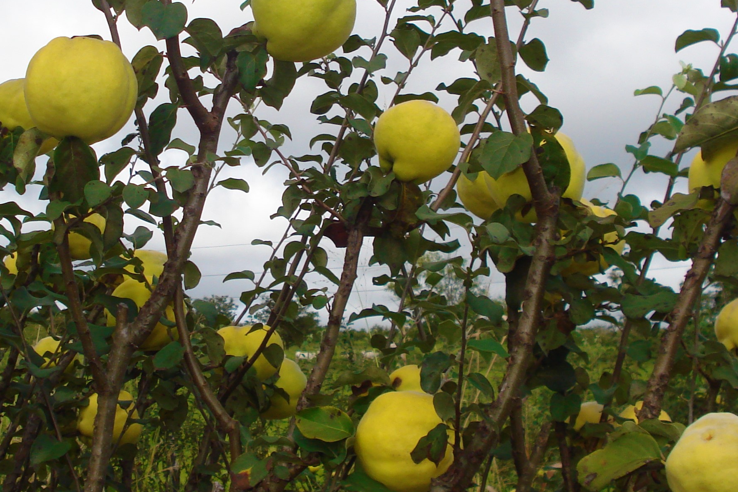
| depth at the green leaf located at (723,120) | 65.7 cm |
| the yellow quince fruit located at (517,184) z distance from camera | 71.3 cm |
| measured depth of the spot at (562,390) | 70.2 cm |
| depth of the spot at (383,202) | 72.2 cm |
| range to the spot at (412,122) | 71.4 cm |
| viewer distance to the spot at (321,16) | 65.2 cm |
